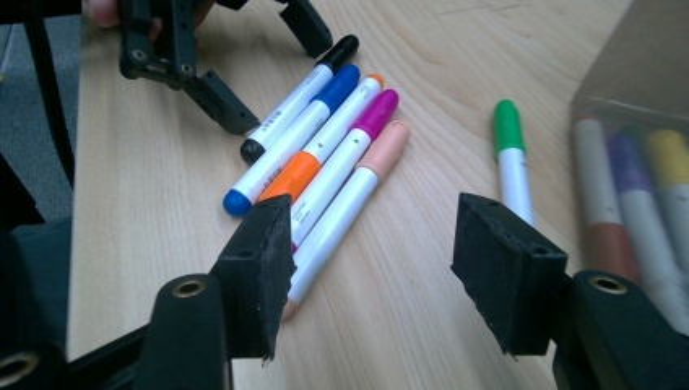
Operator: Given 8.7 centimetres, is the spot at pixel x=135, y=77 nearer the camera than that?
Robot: No
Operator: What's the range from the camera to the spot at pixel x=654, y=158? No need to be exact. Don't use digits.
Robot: Twenty centimetres
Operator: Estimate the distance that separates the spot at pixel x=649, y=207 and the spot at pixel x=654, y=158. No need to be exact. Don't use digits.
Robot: Five centimetres
